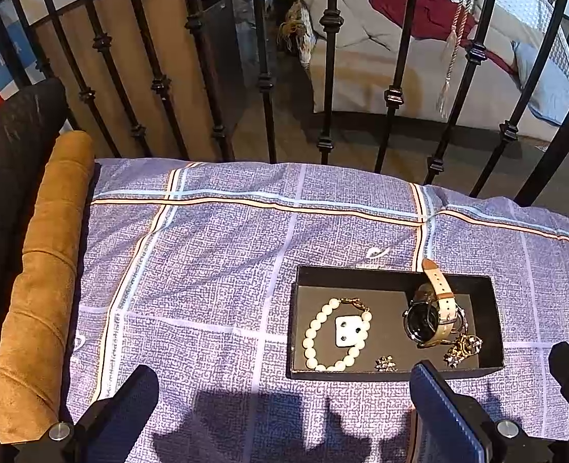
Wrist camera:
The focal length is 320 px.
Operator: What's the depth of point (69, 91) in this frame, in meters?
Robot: 0.612 m
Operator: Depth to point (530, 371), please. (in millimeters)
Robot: 236 mm
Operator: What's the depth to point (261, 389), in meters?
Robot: 0.248 m
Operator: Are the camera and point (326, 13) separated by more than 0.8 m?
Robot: Nope
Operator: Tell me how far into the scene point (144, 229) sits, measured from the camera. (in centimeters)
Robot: 35.5 cm
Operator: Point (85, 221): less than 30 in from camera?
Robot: Yep
